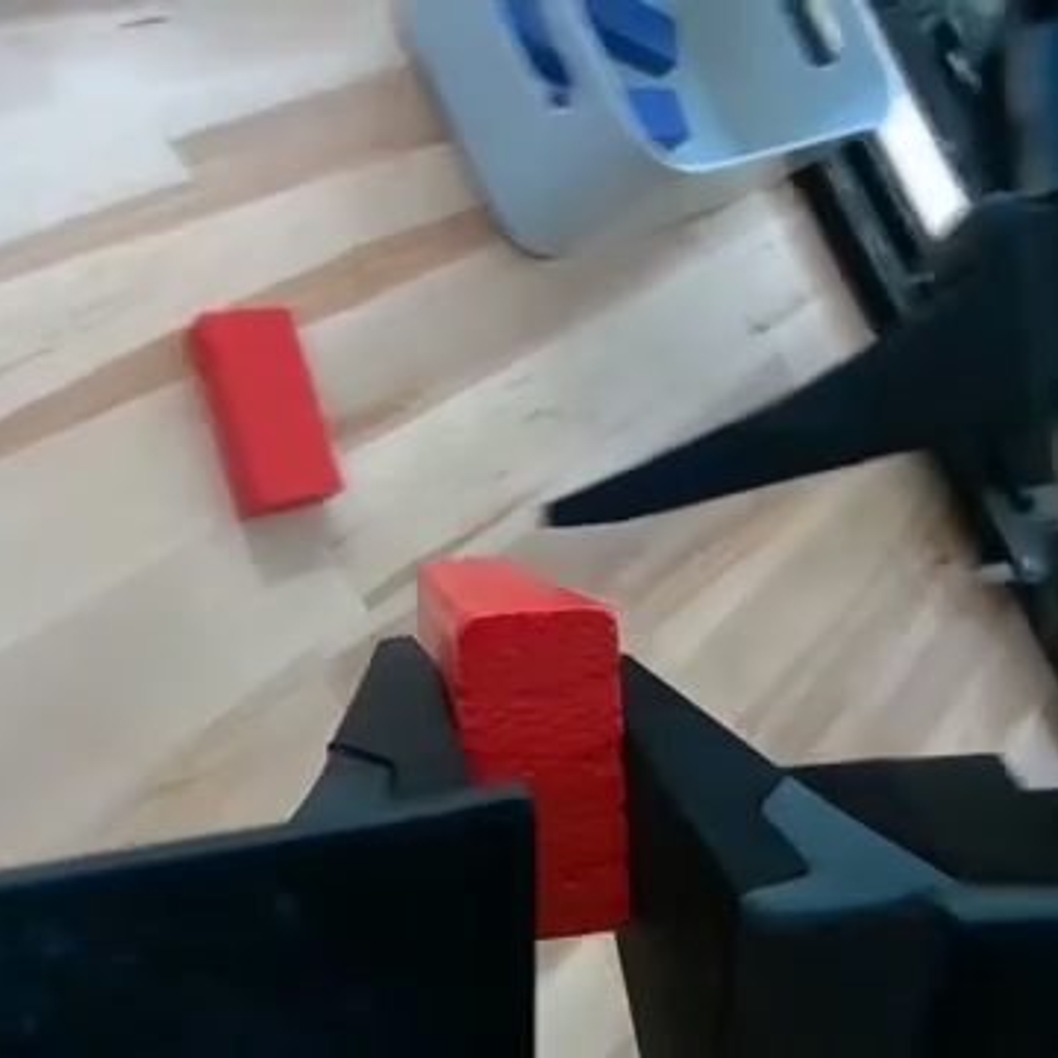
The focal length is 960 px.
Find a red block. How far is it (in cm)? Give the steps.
Position in the image: (239, 342)
Edge pixels: (233, 309), (292, 505)
Size in pixels = sqrt((292 - 233)**2 + (505 - 309)**2) = 205 px
Real size ~ 6.1 cm
Depth = focal length * real size / size in pixels = 960 * 6.1 / 205 = 28.6 cm
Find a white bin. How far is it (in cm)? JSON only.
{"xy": [580, 180], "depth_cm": 33.6}
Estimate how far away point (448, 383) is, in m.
0.34
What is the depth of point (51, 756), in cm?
23.7
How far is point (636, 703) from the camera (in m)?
0.09
